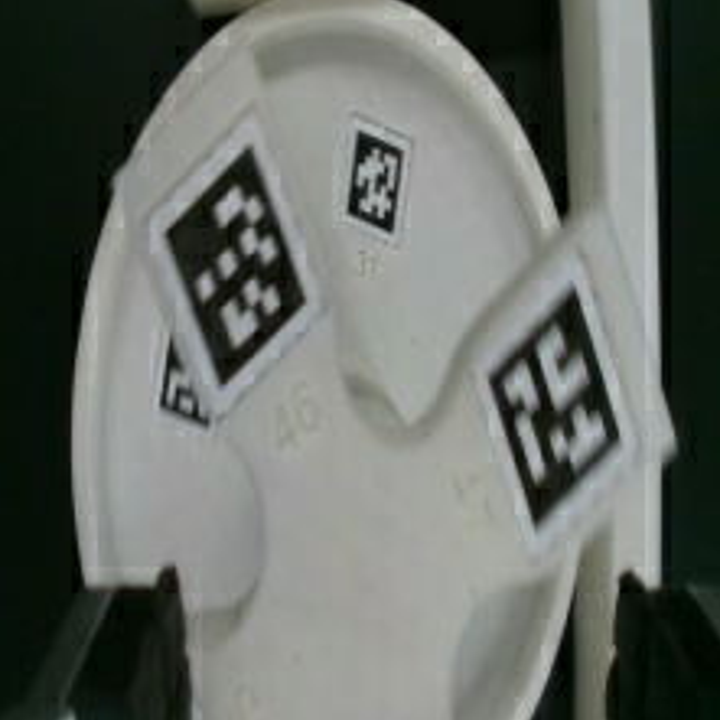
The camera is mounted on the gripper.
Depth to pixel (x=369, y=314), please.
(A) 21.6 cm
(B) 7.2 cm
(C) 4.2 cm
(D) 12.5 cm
(A) 21.6 cm
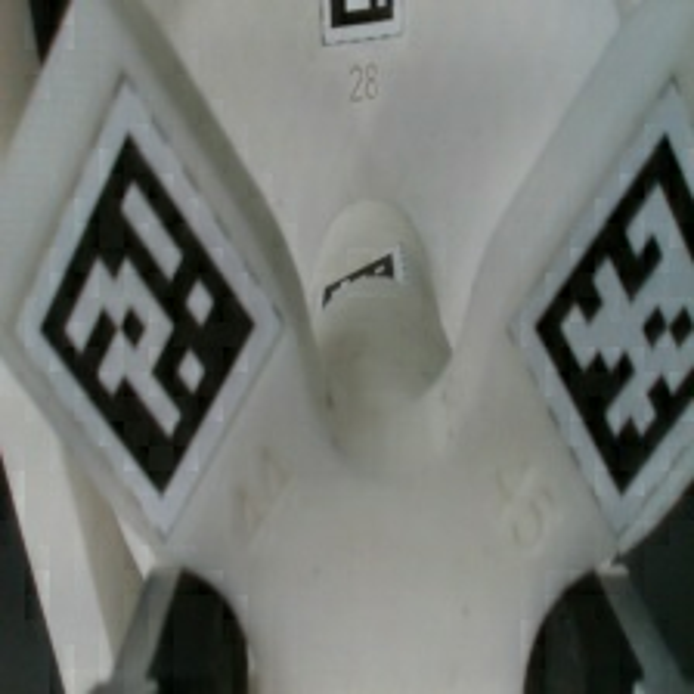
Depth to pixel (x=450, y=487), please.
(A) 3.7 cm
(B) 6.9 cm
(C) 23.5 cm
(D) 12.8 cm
(B) 6.9 cm
